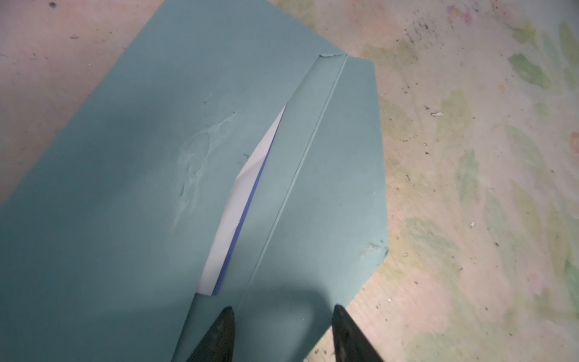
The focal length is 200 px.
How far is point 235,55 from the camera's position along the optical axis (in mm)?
123

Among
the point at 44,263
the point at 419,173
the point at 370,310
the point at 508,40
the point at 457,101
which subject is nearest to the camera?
the point at 44,263

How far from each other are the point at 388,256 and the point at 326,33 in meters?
0.147

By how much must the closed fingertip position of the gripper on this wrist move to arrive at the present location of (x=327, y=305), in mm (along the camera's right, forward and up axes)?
(25, 15, -3)

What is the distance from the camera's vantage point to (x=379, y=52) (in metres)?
0.151

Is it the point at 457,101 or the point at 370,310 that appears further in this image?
the point at 457,101

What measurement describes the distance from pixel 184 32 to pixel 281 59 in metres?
0.059

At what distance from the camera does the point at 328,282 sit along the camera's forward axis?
11.1 centimetres

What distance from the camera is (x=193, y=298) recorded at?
0.317ft

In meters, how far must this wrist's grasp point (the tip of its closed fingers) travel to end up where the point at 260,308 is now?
0.012

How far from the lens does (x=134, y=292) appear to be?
92 millimetres

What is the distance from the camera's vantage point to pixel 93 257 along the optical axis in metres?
0.091

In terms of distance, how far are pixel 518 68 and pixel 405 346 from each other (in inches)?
9.70

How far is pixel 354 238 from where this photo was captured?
119 mm

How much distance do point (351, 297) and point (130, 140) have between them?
0.460ft

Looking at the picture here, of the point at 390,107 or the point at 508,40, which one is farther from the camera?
the point at 508,40

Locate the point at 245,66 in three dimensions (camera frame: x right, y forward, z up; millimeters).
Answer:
(-22, 123, 74)

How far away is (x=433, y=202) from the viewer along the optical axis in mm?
139

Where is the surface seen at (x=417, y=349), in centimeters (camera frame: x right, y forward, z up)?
(8.0, 11.9, -8.3)

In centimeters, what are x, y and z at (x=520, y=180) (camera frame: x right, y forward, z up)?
(18.9, 16.1, 1.4)

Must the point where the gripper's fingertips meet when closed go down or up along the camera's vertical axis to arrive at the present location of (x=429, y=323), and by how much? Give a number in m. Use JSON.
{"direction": "down", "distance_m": 0.020}

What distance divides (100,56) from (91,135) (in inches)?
1.69

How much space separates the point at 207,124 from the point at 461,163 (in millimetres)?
179

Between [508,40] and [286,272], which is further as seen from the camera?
[508,40]

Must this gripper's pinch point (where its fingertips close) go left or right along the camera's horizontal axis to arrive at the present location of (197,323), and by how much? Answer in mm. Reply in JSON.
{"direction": "left", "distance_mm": 39}

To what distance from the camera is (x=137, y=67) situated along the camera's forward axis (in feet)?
0.361

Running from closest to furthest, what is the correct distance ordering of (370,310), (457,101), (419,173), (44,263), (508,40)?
1. (44,263)
2. (370,310)
3. (419,173)
4. (457,101)
5. (508,40)
